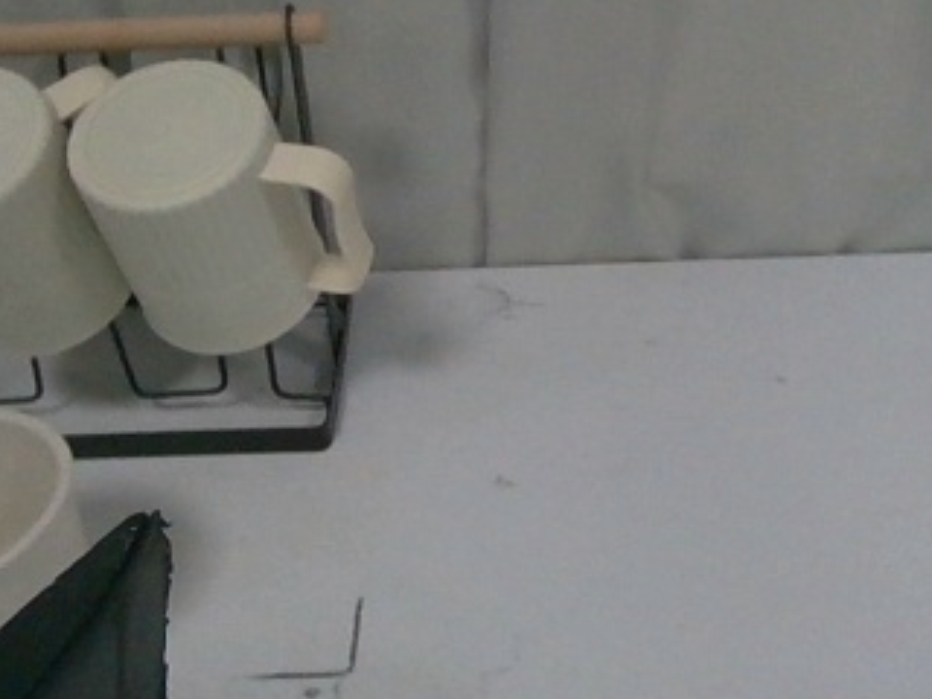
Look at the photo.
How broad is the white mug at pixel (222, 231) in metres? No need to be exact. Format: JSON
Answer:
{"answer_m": 0.08}
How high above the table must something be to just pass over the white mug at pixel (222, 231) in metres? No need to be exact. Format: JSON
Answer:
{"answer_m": 0.17}
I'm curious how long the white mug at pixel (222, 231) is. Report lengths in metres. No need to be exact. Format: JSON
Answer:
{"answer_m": 0.12}
